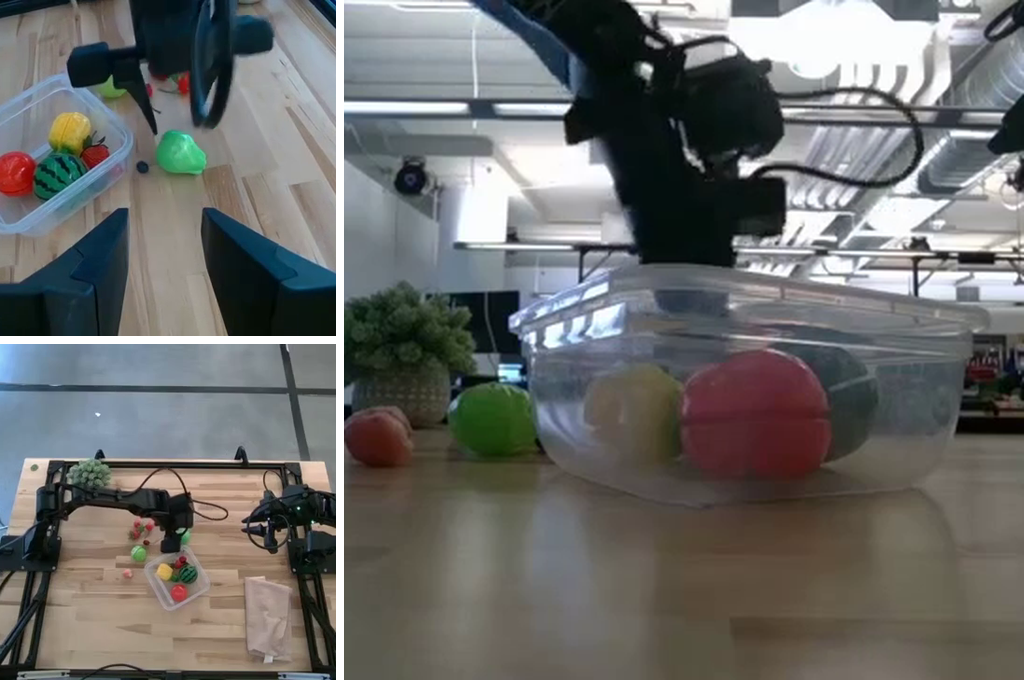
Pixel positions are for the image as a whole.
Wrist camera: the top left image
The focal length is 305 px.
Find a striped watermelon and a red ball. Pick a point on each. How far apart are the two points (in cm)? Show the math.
Striped watermelon: at (58, 175), depth ≈ 33.3 cm
Red ball: at (11, 172), depth ≈ 34.2 cm
Gap across the image ≈ 5.5 cm
Depth gap = 34.2 - 33.3 = 0.9 cm
Distance = √(gap across the image² + depth gap²) = √(5.5² + 0.9²) = 5.6 cm
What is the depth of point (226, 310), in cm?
8.4
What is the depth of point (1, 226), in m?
0.285
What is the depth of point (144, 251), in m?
0.322
